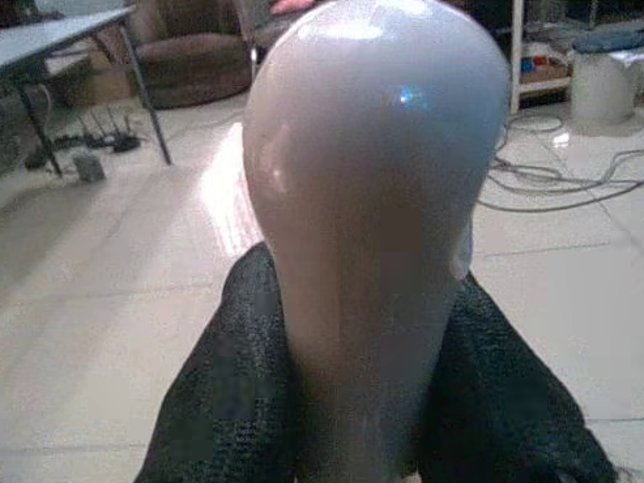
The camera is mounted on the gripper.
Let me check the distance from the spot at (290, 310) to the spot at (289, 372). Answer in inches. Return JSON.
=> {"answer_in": 0.4}
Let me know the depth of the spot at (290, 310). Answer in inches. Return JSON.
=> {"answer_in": 2.4}
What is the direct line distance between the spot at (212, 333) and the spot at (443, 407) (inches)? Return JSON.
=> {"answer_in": 1.3}
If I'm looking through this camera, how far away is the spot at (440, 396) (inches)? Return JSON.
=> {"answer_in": 2.9}
